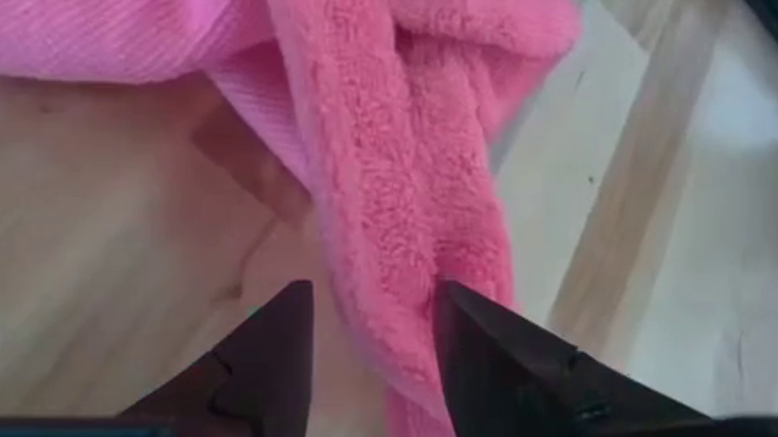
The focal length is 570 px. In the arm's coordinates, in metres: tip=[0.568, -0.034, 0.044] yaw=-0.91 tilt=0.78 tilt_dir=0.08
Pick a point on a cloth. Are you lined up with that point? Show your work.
Cloth: at (415, 236)
Spot straight below the gripper: (346, 304)
Gap right in the picture: about 0.021 m
Gap up in the picture: about 0.018 m
Picture right, in the arm's axes = (cos(yaw), sin(yaw)) = (cos(-0.91), sin(-0.91)) = (0.614, -0.790)
Picture up, in the arm's axes = (-sin(yaw), cos(yaw)) = (0.790, 0.614)
Move = gap right * picture right + gap up * picture up = 0.021 * (0.614, -0.790) + 0.018 * (0.790, 0.614) = (0.027, -0.006) m
Target = tip + move = (0.568, -0.034) + (0.027, -0.006) = (0.595, -0.040) m
Length of the move = sqrt(0.027^2 + (-0.006)^2) = 0.028 m
Lined up (within 0.02 m)? 0.028 >= 0.02, so no
